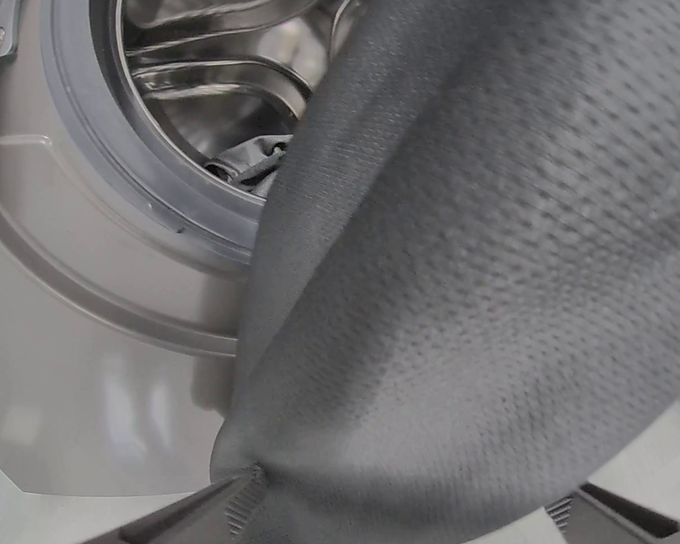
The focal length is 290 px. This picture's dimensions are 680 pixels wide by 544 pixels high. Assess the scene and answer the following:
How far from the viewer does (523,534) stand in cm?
28.3

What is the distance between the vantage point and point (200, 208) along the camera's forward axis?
0.14 metres

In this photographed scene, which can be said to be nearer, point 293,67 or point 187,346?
point 187,346

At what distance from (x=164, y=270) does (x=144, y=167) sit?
2.07 inches

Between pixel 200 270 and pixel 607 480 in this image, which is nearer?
pixel 200 270

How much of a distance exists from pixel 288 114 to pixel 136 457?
1.387 feet

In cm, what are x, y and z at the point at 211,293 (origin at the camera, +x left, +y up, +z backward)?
(7.4, -1.0, -16.6)

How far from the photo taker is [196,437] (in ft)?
0.70

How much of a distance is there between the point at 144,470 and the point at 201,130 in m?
0.39

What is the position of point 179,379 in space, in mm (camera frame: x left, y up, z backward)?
(110, -68, -181)

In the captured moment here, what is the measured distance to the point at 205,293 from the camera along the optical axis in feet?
0.54

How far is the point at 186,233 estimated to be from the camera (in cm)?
14.4

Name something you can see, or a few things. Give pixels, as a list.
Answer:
- cloth [527, 228]

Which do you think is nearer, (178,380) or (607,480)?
(178,380)

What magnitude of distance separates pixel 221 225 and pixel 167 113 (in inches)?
12.05

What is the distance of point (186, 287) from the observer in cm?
15.9

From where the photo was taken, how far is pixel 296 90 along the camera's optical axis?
0.37m

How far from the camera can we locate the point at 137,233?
0.444 feet
